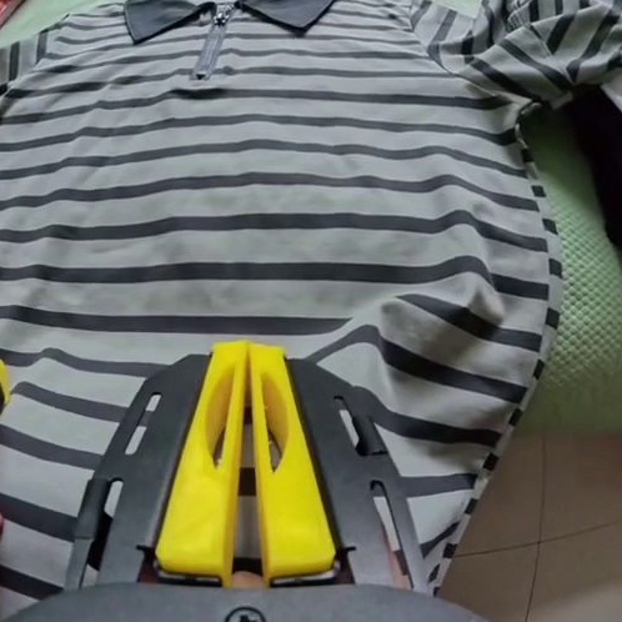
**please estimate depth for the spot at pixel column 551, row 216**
about 20.2cm

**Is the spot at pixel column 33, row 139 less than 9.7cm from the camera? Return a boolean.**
false

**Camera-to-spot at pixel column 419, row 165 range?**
about 21.4cm

